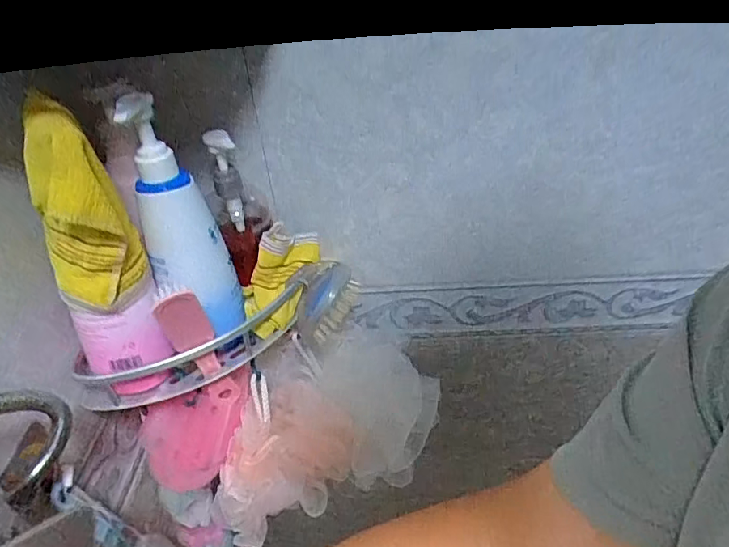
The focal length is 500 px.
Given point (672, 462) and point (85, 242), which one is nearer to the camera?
point (672, 462)

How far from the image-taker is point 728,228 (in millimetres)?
548

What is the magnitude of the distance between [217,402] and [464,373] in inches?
13.79

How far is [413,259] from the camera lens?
562 mm

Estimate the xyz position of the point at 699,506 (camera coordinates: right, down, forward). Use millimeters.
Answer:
(143, 99, 213)

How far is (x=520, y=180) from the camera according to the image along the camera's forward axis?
1.644ft

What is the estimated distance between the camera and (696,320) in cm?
23.9

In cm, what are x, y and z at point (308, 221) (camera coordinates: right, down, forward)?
(-5.9, -5.5, 52.5)

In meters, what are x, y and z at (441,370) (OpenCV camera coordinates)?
(0.106, 0.133, 0.689)

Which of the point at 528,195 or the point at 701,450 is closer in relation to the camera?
the point at 701,450

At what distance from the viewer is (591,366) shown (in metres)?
0.671

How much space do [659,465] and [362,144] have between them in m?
0.327

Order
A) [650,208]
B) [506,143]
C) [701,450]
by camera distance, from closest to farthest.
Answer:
[701,450]
[506,143]
[650,208]

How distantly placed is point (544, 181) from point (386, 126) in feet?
0.593

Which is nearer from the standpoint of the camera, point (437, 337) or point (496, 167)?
point (496, 167)

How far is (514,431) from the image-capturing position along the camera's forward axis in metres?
0.747

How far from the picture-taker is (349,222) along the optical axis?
1.709 feet

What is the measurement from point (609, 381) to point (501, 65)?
0.492 metres

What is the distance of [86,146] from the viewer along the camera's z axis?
336 millimetres

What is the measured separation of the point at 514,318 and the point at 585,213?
0.529 feet

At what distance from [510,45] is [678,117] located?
23.8cm

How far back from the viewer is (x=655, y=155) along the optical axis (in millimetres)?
492

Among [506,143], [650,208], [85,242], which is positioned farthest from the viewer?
[650,208]
